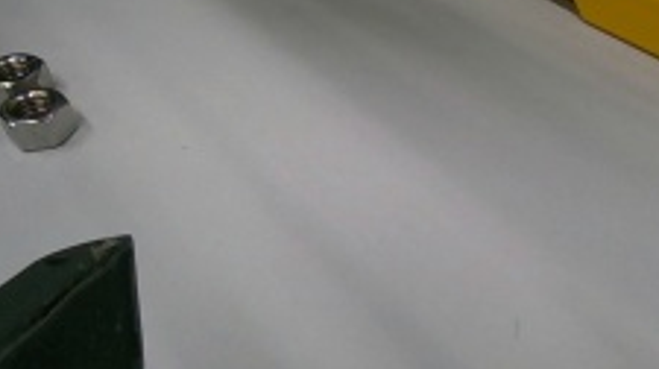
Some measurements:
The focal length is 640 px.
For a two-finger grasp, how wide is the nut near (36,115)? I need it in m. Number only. 0.022
